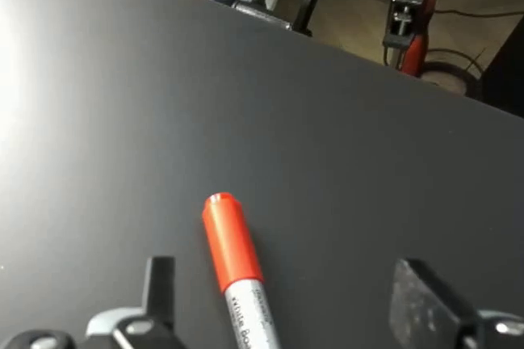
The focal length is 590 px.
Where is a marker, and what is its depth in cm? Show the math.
Location: (240, 276)
Edges: (229, 312), (267, 301)
Size in pixels = sqrt((267 - 229)^2 + (312 - 301)^2) = 40 px
Real size ≈ 1.6 cm
Distance from the camera = focal length * real size / size in pixels = 590 * 1.6 / 40 = 23.6 cm
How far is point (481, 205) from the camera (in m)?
0.291
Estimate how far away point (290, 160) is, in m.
0.313
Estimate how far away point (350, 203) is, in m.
0.295
